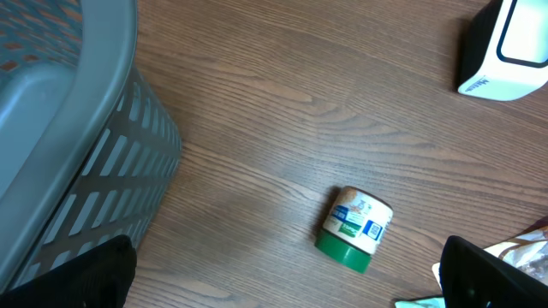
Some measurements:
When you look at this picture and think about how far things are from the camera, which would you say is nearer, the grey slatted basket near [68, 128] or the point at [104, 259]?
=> Going with the point at [104, 259].
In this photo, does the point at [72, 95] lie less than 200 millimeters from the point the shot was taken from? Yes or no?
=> yes
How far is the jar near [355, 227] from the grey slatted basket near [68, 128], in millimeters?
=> Straight line: 281 millimeters.
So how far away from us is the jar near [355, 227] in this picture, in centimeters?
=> Its depth is about 30.8 centimeters.
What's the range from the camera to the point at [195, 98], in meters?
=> 0.381 meters, roughly.
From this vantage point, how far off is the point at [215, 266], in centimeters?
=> The point at [215, 266] sits about 35.8 centimeters away.
